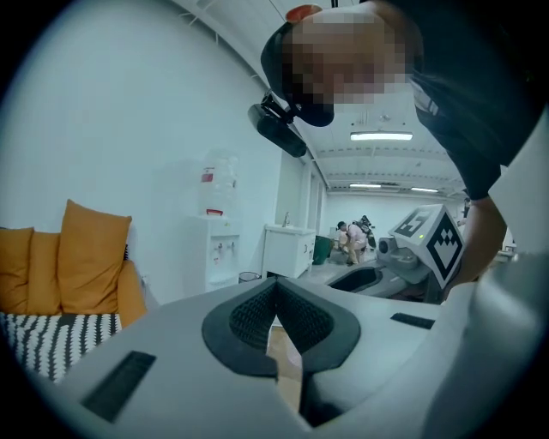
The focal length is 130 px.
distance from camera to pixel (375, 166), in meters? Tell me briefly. Its depth is about 3.72 metres.
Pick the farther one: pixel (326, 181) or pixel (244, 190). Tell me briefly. Pixel (326, 181) is further.
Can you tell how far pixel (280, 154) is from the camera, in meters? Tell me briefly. Around 2.16 metres.
